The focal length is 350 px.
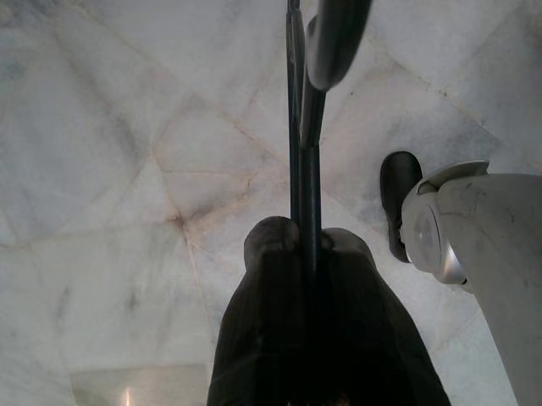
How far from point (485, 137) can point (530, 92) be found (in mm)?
92

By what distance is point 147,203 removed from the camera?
69.3 cm

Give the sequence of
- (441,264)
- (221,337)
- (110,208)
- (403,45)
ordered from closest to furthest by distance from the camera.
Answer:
(221,337) → (441,264) → (403,45) → (110,208)

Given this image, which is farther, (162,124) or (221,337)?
(162,124)

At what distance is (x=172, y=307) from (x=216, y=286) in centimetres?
11.2

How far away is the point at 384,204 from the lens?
1.995 feet

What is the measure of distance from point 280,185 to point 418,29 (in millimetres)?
348

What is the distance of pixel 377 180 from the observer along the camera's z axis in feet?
2.021

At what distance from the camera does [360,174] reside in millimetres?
617

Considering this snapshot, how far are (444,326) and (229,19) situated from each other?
68.4 cm

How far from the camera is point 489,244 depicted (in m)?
0.195

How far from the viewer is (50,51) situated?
0.656 meters

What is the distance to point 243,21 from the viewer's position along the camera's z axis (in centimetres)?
58.8

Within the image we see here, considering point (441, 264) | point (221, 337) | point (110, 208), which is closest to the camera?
point (221, 337)

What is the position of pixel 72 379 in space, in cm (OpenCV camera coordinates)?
(-47.5, 40.7, 80.8)

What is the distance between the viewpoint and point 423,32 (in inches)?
21.83

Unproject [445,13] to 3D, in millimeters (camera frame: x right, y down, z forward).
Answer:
(274, -310, 543)

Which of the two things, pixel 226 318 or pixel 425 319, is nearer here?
pixel 226 318

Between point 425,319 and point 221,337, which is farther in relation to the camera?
point 425,319

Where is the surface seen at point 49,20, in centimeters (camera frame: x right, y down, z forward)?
(-42.4, -35.3, 64.3)

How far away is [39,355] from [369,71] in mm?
950

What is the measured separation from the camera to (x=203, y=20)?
0.599 m

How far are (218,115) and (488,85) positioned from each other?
0.460m
